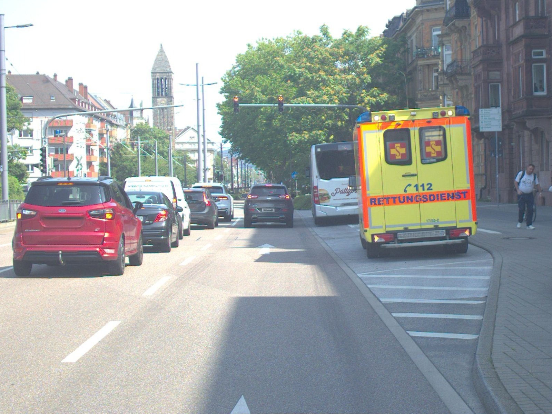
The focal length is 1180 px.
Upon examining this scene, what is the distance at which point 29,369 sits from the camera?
378 inches

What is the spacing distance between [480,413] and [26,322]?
254 inches

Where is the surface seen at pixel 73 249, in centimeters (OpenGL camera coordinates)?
(-318, -66, -1864)

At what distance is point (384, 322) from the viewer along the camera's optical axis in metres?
12.8

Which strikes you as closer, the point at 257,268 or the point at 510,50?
the point at 257,268

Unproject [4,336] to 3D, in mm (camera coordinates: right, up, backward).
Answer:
(-2678, -1269, -11719)

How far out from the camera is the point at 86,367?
9810 millimetres

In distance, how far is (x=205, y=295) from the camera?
15886mm

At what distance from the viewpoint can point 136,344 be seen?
36.6 ft

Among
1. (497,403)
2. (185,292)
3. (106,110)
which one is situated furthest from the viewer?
(106,110)

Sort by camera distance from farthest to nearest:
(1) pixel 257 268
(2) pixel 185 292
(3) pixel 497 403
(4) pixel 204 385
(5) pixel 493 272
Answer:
(1) pixel 257 268
(5) pixel 493 272
(2) pixel 185 292
(4) pixel 204 385
(3) pixel 497 403

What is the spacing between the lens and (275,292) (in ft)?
54.2

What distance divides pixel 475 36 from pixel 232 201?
3343 cm

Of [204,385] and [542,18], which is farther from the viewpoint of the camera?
[542,18]

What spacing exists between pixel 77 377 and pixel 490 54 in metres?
58.1

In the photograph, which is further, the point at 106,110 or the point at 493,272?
the point at 106,110

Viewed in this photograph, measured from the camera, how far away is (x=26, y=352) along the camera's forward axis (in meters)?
10.8

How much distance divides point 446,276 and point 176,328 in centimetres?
644

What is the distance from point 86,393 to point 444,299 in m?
7.16

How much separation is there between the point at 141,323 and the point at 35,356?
2552 mm

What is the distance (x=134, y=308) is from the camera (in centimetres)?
1440

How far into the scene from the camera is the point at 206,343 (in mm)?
11321

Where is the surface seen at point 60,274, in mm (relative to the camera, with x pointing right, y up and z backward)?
(-3553, -1099, -19551)
